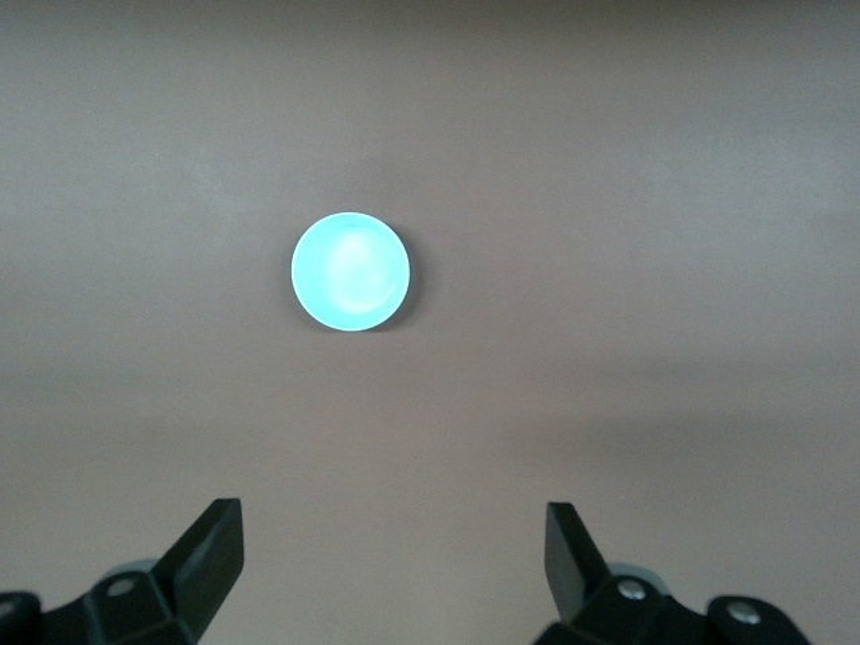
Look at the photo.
> distance from camera to the blue bowl near (351, 273), in inches?
approximately 22.3 in
> the blue bowl near (351, 273) how wide
I need it in inches.
approximately 4.8 in
